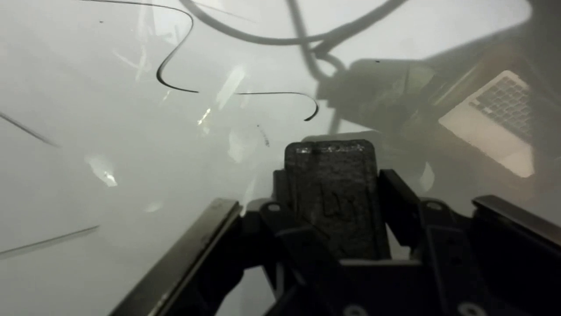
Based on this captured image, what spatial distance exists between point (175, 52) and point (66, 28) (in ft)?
0.258

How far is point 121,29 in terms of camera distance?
0.243 metres

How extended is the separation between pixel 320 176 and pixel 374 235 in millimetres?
37

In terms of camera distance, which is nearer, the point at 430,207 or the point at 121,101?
the point at 430,207

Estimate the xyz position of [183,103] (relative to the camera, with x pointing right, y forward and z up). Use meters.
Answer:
(-0.067, 0.225, 0.038)

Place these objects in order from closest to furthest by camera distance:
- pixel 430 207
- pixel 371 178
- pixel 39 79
pixel 430 207 → pixel 371 178 → pixel 39 79

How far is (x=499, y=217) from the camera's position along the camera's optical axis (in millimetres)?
115

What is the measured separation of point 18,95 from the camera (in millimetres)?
202

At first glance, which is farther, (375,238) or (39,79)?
(39,79)

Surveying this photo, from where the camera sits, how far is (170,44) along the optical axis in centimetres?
24.5

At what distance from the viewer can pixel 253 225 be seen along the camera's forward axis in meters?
0.119

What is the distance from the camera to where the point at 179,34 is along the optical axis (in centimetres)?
25.2

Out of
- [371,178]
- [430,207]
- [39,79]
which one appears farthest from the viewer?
[39,79]

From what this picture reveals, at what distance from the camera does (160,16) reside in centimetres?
25.8

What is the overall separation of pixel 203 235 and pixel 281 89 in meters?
0.166

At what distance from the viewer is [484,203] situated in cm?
12.6

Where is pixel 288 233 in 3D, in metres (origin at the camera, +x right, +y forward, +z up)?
(0.003, 0.100, -0.023)

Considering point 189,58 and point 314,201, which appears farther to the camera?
point 189,58

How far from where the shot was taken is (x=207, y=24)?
263 millimetres

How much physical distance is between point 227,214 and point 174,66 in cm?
16.0

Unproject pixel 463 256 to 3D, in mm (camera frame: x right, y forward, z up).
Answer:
(51, 90, -28)

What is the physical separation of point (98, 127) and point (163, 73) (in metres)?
0.058

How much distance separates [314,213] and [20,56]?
0.221 meters
